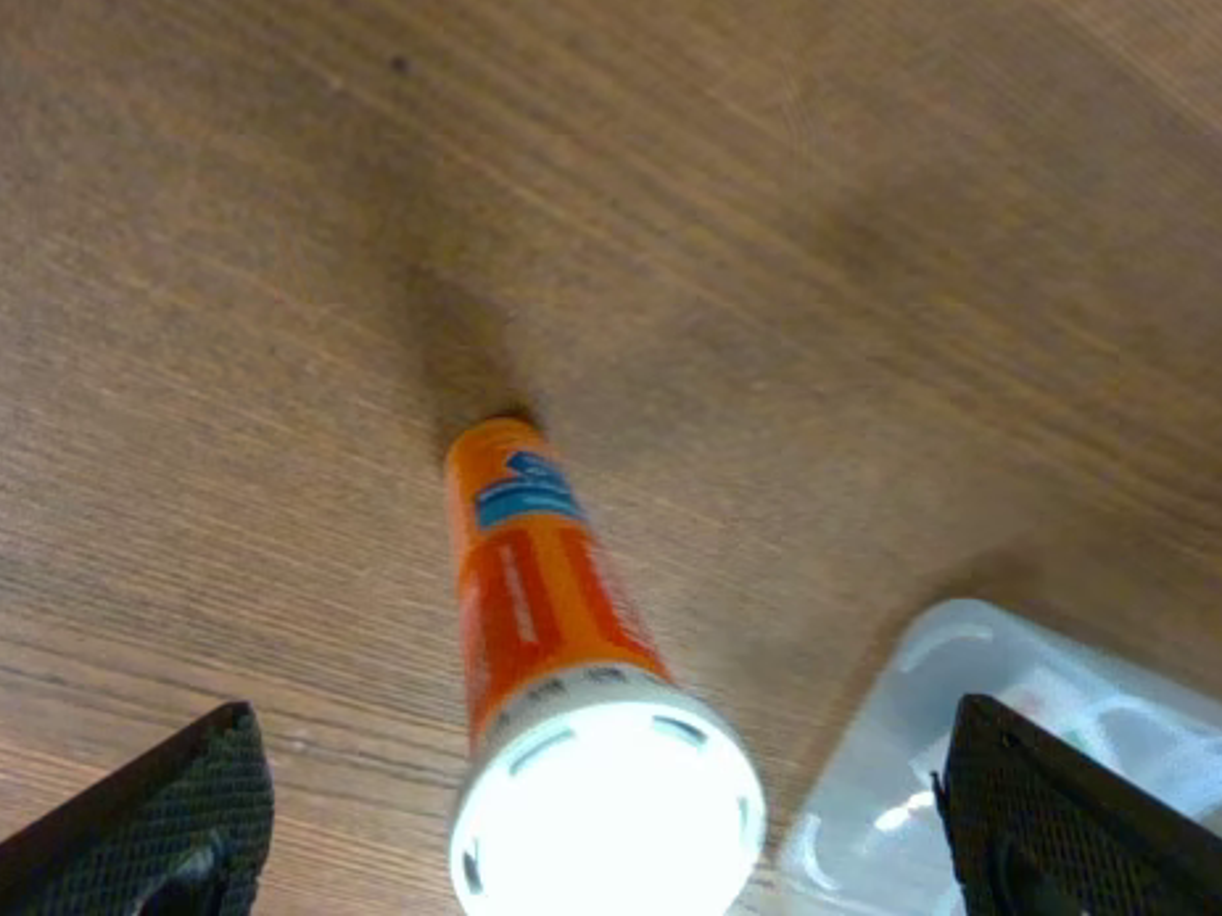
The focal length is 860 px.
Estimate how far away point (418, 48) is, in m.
0.193
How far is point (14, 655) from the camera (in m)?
0.209
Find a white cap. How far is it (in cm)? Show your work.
Position in the image: (608, 822)
Endpoints: (463, 798), (761, 798)
Size in the image = 761 - 463 = 298 px
True size ≈ 3.2 cm
Distance = focal length * true size / size in the image = 860 * 3.2 / 298 = 9.2 cm
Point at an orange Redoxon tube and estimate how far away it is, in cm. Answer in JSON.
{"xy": [550, 621], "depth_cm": 10.9}
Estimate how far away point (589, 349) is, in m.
0.219
